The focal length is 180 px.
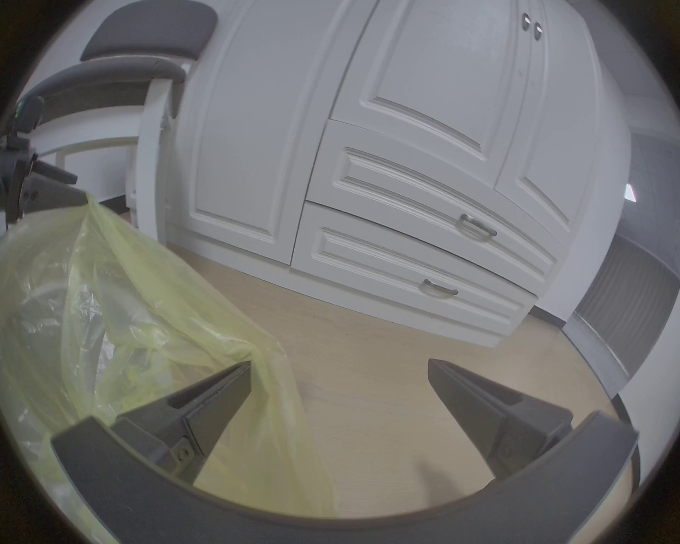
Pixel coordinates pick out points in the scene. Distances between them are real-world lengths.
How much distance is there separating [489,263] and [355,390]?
17.66 inches

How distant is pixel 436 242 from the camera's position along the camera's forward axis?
40.0cm

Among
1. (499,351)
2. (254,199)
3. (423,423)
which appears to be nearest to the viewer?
(423,423)

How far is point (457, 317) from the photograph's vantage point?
49.7 cm

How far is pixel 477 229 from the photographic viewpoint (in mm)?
368

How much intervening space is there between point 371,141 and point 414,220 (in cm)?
19.1

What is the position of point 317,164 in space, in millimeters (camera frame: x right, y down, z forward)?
(-49, -231, 355)

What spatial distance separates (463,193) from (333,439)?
535mm

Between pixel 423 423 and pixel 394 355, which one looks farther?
pixel 394 355

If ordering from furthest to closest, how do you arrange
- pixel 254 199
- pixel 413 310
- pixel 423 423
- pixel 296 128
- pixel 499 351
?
pixel 499 351 → pixel 413 310 → pixel 254 199 → pixel 296 128 → pixel 423 423

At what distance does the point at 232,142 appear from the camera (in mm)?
345

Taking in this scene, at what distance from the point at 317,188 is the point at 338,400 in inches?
16.91

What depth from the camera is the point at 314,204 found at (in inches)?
15.74

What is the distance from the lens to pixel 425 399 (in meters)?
0.33

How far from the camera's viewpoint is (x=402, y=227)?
39.6 cm

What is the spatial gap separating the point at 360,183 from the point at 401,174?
0.290 feet

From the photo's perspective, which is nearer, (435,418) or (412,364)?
(435,418)

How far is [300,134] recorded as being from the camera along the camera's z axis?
0.33 meters

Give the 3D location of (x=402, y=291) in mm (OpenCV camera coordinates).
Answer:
(166, 50, 477)

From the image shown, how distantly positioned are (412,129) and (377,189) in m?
0.15

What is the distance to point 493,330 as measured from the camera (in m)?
0.51

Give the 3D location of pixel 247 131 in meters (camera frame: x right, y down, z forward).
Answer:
(-0.216, -0.327, 0.331)

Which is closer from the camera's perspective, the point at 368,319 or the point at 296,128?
the point at 296,128
